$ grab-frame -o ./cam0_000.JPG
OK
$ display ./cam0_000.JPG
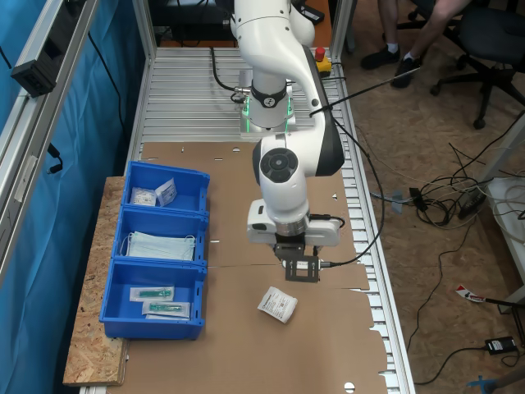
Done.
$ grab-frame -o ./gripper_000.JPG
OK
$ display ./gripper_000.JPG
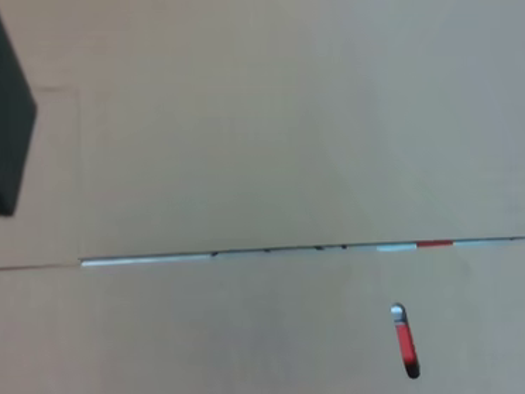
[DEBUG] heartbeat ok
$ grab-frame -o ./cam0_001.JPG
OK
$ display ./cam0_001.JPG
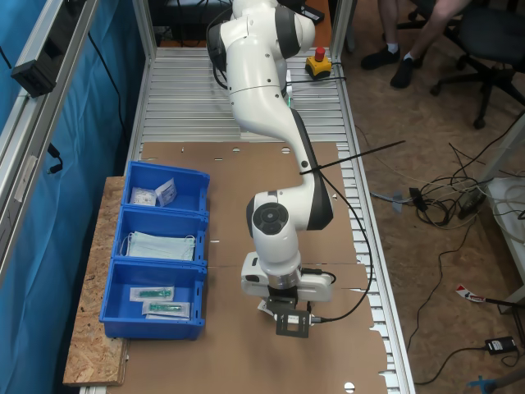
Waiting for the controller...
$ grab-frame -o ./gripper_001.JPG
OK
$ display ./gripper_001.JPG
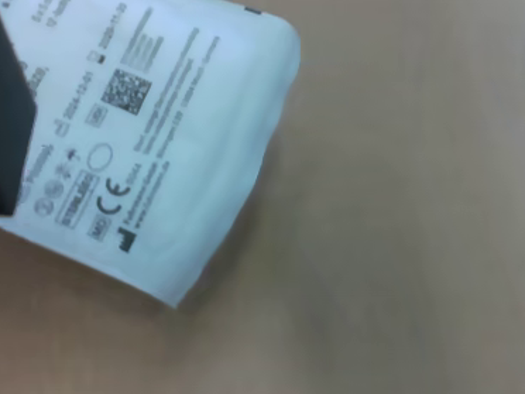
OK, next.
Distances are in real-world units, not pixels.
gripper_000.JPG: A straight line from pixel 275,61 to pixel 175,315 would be 12 centimetres long.
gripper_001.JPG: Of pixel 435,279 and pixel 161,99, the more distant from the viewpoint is pixel 435,279.
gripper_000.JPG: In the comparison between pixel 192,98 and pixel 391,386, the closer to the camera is pixel 391,386.
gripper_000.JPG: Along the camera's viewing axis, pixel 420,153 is 34 centimetres out.
